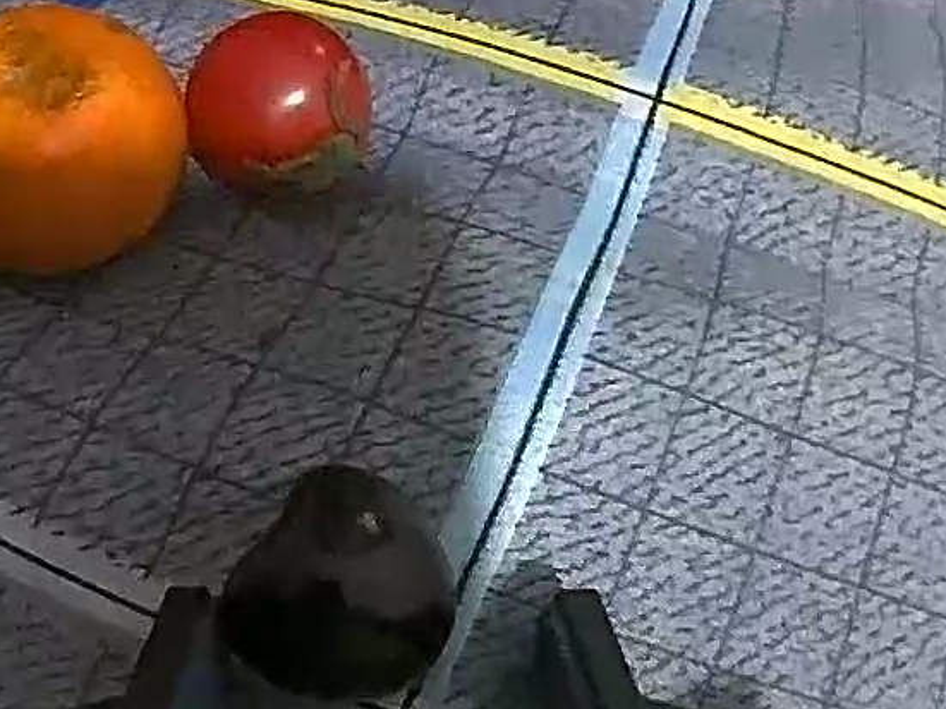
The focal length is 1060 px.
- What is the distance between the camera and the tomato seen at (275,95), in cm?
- Roughly 14.7 centimeters from the viewpoint.
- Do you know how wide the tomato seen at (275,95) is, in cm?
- I'd say 2.7 centimeters.
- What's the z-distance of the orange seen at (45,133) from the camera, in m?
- Estimated at 0.135 meters.
